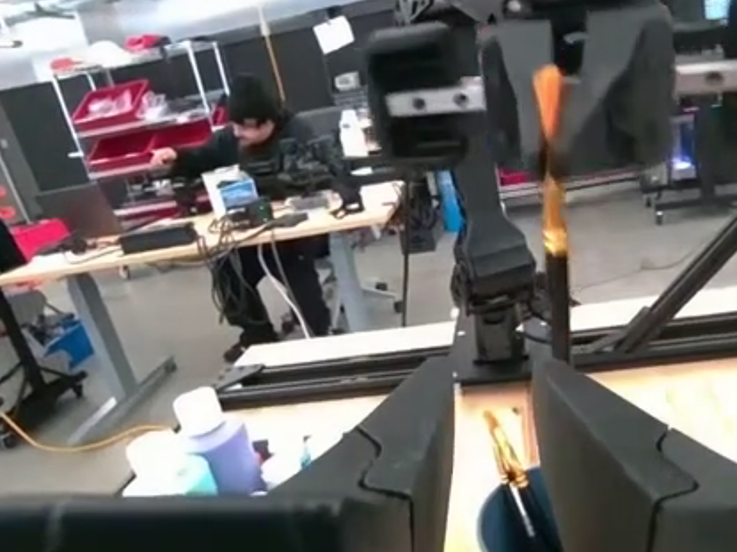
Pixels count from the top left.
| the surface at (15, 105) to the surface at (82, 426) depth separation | 2.02 m |
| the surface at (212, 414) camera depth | 0.41 m |
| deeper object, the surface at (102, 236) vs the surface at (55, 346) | The surface at (55, 346) |
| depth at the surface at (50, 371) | 3.00 m |
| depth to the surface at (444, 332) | 0.80 m |
